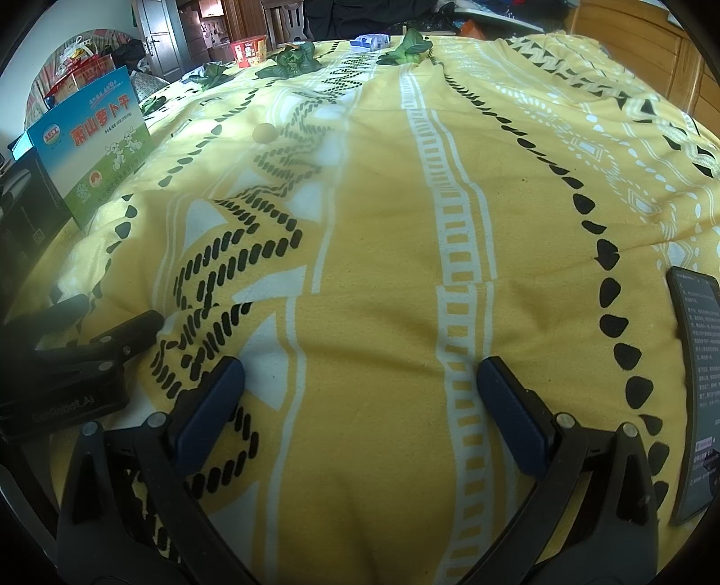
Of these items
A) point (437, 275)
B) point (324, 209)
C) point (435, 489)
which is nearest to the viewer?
point (435, 489)

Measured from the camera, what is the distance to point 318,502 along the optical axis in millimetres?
68

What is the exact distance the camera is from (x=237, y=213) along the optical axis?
135 millimetres

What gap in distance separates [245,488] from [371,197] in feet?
0.496

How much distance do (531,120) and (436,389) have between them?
308 millimetres

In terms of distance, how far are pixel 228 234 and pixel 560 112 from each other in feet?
1.389

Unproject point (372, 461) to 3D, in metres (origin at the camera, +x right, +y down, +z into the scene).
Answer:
(0.006, 0.057, 0.077)

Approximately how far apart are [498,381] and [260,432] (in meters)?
0.087

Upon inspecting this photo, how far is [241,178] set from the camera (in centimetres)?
19.2

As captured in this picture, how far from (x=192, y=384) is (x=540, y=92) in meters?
0.547

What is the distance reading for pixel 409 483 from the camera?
0.071 m

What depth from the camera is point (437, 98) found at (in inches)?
10.33

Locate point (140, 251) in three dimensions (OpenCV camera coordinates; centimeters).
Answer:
(-15.1, -2.5, 15.1)

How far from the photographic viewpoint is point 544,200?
125 mm

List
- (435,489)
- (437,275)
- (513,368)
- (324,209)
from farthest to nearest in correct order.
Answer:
1. (324,209)
2. (437,275)
3. (513,368)
4. (435,489)

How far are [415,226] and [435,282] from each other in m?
0.032

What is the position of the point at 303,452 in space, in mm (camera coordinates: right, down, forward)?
(-18, 55, 79)

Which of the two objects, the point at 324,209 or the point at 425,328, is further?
the point at 324,209

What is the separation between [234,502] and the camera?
0.212 feet

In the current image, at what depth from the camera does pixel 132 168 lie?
25.5 centimetres

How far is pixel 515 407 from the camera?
7.3 centimetres

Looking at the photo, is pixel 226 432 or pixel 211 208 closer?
pixel 226 432

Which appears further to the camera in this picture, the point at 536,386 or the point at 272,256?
the point at 272,256
